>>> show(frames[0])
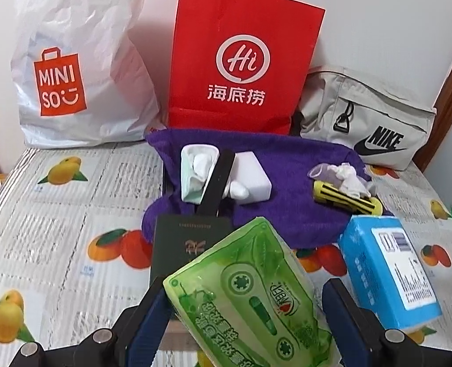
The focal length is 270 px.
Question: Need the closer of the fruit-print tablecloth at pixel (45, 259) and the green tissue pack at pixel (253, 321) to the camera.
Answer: The green tissue pack is closer.

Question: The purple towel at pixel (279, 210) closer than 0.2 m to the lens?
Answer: No

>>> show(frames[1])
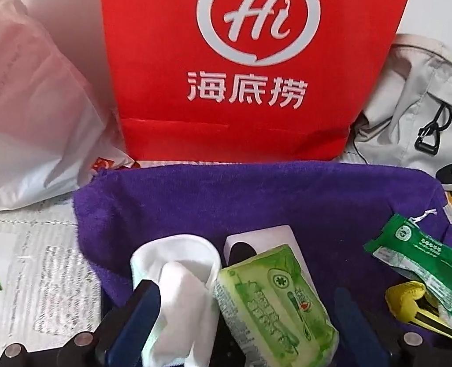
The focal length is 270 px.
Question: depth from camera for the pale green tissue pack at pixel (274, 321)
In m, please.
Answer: The pale green tissue pack at pixel (274, 321) sits about 0.120 m away.

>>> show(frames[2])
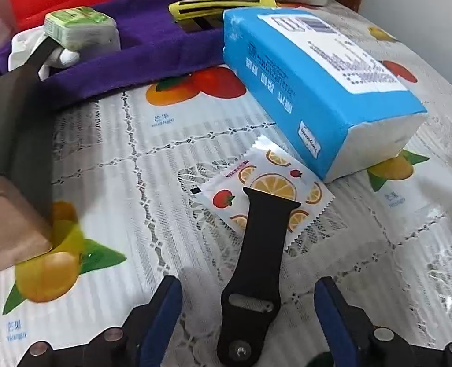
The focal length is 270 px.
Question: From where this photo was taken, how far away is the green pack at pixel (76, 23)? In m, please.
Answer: It's roughly 0.176 m from the lens.

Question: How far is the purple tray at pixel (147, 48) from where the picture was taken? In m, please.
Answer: Approximately 0.193 m.

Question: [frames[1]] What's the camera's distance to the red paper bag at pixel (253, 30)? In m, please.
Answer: Maybe 0.170 m.

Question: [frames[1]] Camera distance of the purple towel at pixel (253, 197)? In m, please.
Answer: 0.238 m or so.

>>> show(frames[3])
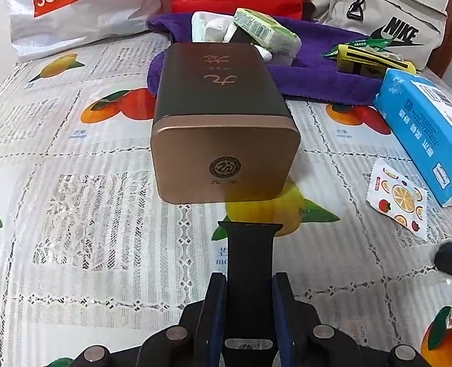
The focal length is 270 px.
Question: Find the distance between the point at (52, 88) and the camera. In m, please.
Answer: It's 0.265 m away.

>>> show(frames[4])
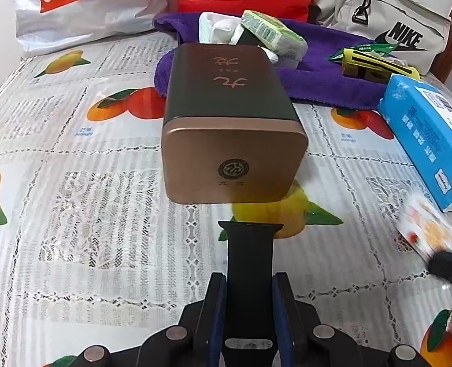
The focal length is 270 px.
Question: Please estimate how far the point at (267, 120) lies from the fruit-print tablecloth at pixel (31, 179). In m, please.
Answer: I get 0.182 m.

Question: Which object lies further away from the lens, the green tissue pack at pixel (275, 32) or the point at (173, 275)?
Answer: Probably the green tissue pack at pixel (275, 32).

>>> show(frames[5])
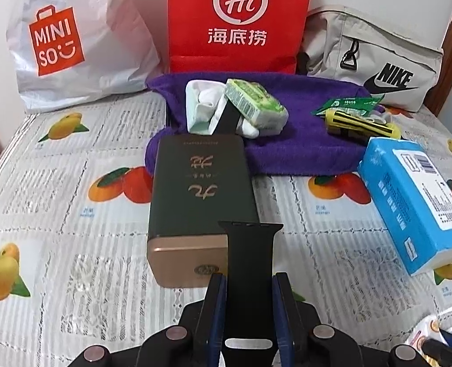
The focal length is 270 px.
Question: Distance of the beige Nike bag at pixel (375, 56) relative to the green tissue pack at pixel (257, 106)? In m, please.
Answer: Looks like 0.324 m.

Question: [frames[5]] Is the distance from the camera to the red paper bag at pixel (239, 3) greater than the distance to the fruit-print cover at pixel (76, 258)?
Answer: Yes

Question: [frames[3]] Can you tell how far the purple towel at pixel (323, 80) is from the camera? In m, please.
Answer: Around 0.251 m.

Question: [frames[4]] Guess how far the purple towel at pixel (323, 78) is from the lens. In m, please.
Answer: Looks like 0.250 m.

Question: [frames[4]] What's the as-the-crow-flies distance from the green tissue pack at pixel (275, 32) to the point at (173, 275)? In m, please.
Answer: My estimate is 0.247 m.

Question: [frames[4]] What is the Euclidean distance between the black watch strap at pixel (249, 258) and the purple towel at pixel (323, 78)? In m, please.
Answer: Looks like 0.210 m.

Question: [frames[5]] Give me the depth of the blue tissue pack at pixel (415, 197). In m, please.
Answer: That's 0.221 m.

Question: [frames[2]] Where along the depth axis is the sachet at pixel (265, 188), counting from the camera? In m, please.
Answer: Roughly 0.158 m from the viewpoint.

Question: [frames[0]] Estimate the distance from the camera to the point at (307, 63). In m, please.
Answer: 0.412 m.

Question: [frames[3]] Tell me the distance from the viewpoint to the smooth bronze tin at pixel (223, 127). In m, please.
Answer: 0.134 m, roughly.

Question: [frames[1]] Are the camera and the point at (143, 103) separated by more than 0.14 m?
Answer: Yes

